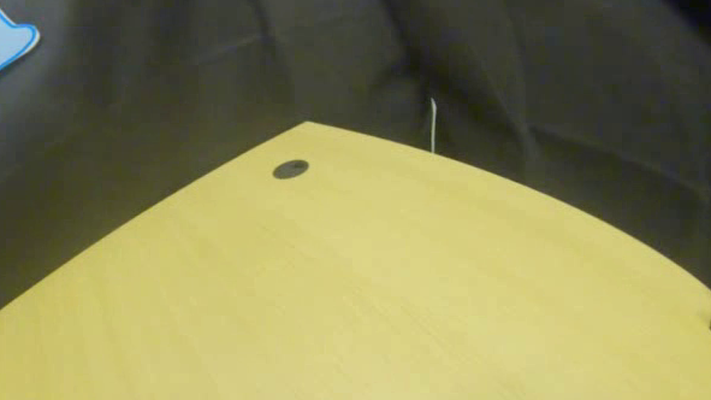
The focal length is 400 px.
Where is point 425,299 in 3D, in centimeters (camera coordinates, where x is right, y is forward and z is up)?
(6.0, 31.7, -8.6)

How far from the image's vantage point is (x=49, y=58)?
413 millimetres

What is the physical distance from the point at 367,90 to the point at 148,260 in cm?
54.1

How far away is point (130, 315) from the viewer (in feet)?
1.189

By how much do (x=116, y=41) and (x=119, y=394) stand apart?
0.536m

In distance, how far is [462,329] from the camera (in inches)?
11.14

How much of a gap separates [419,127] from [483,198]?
45.6cm

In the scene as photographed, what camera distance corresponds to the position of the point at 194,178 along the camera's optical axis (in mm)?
629

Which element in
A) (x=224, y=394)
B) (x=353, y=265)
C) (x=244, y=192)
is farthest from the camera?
(x=244, y=192)

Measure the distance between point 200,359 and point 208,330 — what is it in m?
0.037

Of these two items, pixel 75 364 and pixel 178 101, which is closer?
pixel 75 364

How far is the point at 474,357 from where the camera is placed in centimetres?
25.8

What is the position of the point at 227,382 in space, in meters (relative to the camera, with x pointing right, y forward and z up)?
(-0.095, 0.265, -0.159)

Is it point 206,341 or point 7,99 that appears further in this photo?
point 7,99

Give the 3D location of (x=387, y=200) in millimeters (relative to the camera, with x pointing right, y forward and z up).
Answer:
(37, 459, 1)

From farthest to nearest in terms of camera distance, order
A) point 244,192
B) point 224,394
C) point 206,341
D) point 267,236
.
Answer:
1. point 244,192
2. point 267,236
3. point 206,341
4. point 224,394

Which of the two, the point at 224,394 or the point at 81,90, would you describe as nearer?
the point at 224,394

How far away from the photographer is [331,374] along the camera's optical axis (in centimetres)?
26.2

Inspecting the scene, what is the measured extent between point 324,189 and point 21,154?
1.421 feet

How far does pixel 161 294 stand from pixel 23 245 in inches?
12.13

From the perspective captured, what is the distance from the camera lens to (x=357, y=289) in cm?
33.9

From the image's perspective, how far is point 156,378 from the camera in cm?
27.5

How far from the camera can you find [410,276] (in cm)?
34.4
